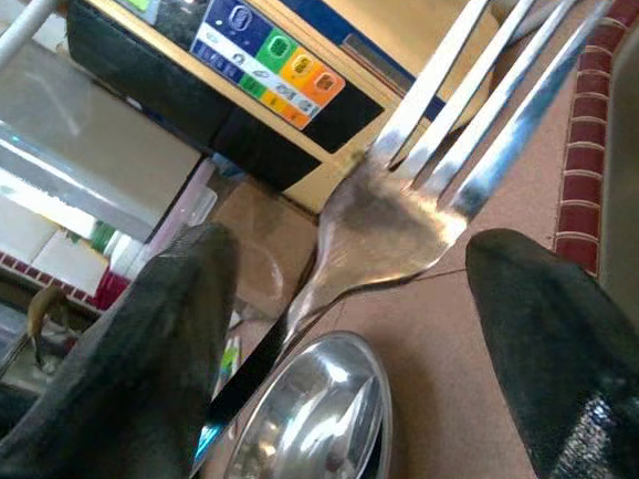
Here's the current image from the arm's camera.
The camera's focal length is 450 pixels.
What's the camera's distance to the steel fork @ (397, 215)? Roughly 0.11 m from the viewpoint.
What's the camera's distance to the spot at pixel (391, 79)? Roughly 0.28 m from the viewpoint.
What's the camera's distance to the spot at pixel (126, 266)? Roughly 0.52 m from the viewpoint.
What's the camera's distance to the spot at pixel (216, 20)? Roughly 0.29 m from the viewpoint.
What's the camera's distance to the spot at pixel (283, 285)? Roughly 0.42 m from the viewpoint.
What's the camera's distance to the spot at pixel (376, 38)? Roughly 0.27 m from the viewpoint.
